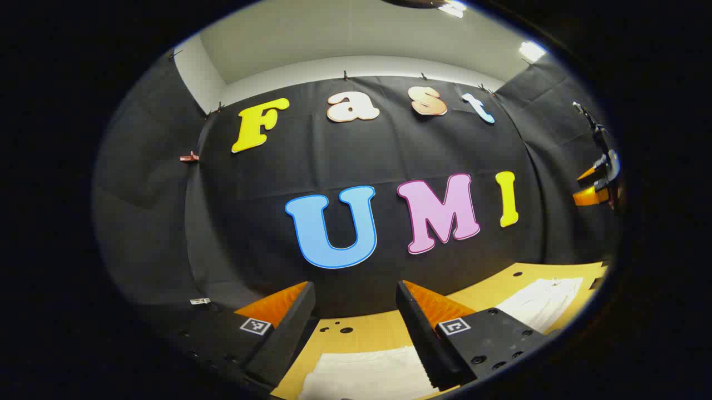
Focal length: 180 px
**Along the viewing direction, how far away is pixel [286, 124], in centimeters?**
74.8 cm

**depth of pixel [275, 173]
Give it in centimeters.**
72.5 cm

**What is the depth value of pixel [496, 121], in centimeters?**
78.2 cm

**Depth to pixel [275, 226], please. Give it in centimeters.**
70.4 cm

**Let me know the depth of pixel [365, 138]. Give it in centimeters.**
74.7 cm

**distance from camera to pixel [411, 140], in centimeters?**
75.1 cm

